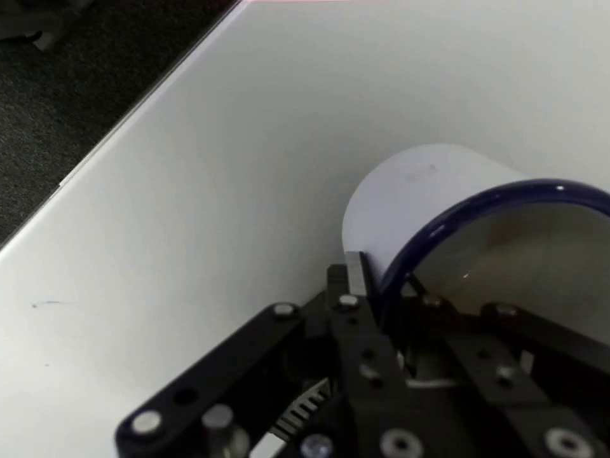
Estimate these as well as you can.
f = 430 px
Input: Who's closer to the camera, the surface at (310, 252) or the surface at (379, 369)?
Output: the surface at (379, 369)
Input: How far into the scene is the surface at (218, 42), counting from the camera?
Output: Estimated at 23.5 cm.
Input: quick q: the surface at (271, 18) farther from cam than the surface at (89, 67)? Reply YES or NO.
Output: NO
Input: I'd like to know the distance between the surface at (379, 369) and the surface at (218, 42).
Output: 20.4 cm or so.
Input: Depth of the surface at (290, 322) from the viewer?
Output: Looks like 11.8 cm.
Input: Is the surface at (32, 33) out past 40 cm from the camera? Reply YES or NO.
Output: YES
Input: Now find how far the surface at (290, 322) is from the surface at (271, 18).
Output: Approximately 18.1 cm.
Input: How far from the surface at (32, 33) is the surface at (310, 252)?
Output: roughly 83.2 cm
